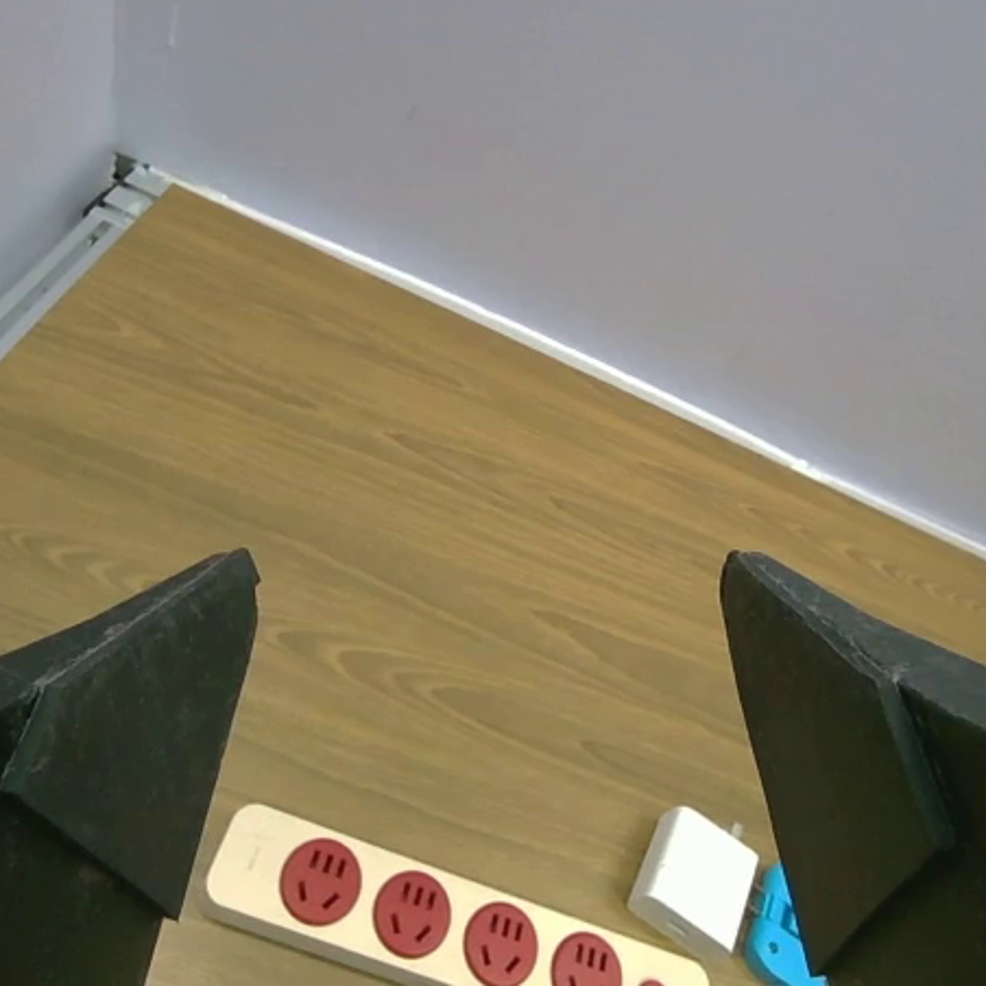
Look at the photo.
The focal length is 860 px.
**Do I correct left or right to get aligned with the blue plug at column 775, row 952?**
Pretty sure it's right.

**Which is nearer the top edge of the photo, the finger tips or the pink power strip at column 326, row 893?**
The finger tips are nearer the top of the photo than the pink power strip at column 326, row 893.

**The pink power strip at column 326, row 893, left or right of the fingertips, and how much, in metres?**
Probably 0.082 metres left.

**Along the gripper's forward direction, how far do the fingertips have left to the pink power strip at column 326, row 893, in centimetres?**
The pink power strip at column 326, row 893 is 1.2 centimetres ahead.

